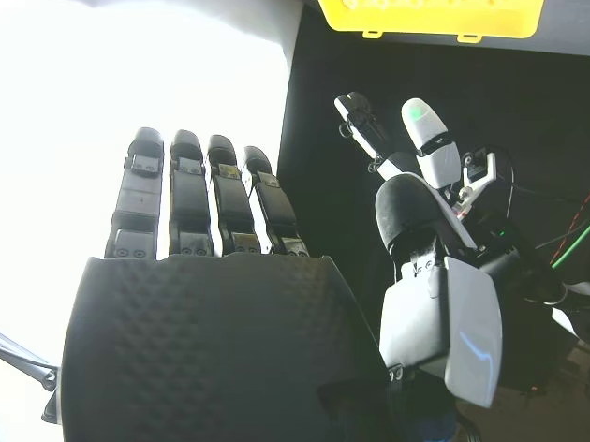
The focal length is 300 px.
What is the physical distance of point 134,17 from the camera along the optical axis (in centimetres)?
38.0

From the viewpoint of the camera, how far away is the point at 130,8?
0.375 metres

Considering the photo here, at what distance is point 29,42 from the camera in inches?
12.44

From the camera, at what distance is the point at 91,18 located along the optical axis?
0.351 metres

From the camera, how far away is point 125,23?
1.234 feet
